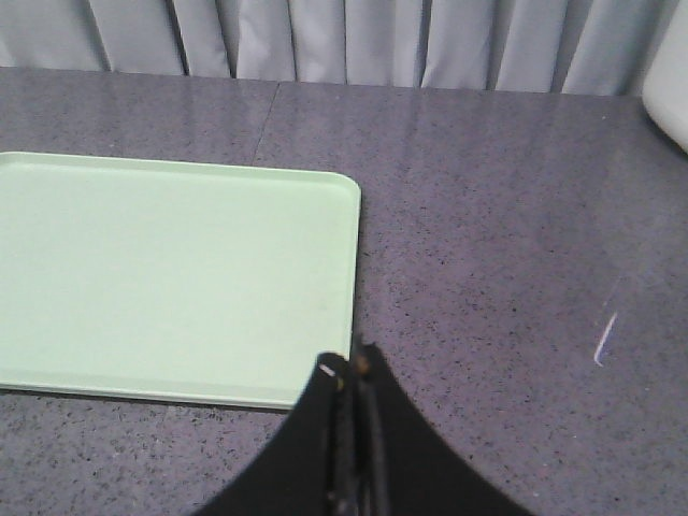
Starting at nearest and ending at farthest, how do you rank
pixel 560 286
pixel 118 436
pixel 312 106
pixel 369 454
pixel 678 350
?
pixel 369 454, pixel 118 436, pixel 678 350, pixel 560 286, pixel 312 106

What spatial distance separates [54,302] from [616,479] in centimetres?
38.7

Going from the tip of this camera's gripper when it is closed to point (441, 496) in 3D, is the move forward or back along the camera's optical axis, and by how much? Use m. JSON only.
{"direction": "back", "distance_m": 0.053}

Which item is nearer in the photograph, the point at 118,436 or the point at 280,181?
the point at 118,436

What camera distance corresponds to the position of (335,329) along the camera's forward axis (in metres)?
0.381

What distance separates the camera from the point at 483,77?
0.702 metres

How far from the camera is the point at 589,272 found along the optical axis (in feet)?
1.442

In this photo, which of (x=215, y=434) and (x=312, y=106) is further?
(x=312, y=106)

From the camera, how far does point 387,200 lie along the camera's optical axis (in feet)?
1.672

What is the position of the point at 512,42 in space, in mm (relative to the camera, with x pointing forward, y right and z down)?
(670, 215, -255)

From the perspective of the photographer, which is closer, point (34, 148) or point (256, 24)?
point (34, 148)

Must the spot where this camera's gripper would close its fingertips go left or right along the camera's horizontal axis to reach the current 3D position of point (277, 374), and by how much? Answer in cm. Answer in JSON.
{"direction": "left", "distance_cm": 4.4}

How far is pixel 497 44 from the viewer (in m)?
0.681

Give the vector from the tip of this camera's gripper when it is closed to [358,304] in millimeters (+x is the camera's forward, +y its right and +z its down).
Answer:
(286, 11, 13)

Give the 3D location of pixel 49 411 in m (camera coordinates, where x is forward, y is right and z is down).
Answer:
(0.329, -0.179, 0.102)

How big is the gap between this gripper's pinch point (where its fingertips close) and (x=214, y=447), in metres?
0.229

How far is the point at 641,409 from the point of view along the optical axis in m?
0.342

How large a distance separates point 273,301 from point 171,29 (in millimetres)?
464

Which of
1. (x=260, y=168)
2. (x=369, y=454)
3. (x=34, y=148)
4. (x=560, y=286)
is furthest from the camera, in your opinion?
(x=34, y=148)

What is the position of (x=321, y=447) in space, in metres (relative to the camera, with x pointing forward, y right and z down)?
(0.076, -0.003, 0.029)

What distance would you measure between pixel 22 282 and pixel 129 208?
4.27 inches

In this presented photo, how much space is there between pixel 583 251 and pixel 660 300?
0.070m

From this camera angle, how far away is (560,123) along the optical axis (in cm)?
64.2

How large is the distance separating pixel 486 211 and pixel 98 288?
0.341 metres

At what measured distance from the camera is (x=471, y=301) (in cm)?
41.0

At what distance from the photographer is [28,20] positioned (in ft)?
2.253

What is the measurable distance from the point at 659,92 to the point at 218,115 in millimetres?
504
